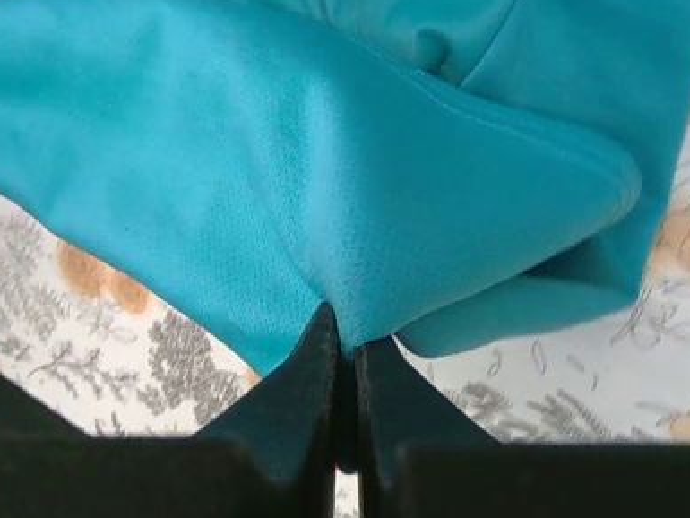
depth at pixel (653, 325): 9.4 inches.
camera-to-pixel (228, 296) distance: 6.9 inches.
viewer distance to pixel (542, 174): 7.3 inches.
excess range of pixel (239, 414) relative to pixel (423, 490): 2.2 inches.
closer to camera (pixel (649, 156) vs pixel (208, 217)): Pixel (208, 217).
